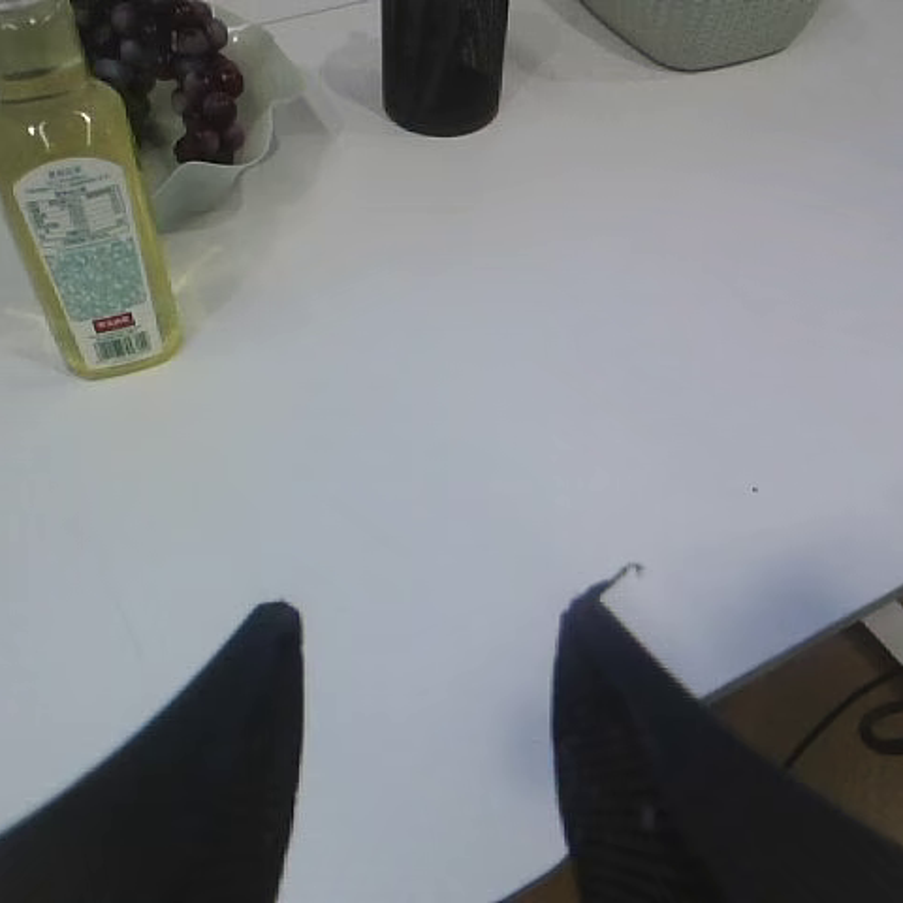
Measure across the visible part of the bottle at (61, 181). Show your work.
Real span ≈ 5.7 cm
Endpoints: (0, 199), (135, 160)
Apparent span = sqrt((135 - 0)^2 + (199 - 160)^2) = 141 px
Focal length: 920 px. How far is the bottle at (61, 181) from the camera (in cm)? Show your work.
Depth = focal length * real span / apparent span = 920 * 5.7 / 141 = 37.2 cm
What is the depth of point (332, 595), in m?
0.393
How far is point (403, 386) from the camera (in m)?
0.471
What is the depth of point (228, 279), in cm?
52.0
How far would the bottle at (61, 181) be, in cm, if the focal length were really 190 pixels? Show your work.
Depth = focal length * real span / apparent span = 190 * 5.7 / 141 = 7.7 cm
